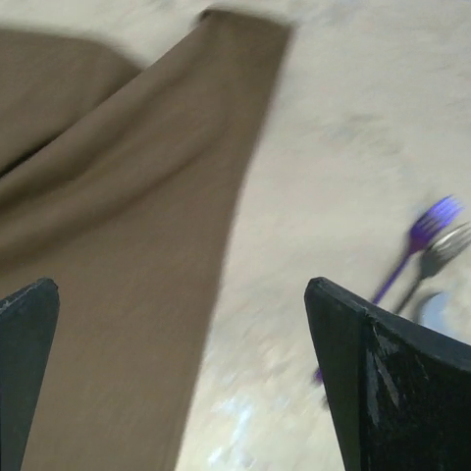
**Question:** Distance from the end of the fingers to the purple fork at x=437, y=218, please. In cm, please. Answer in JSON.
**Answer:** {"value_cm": 33.8}

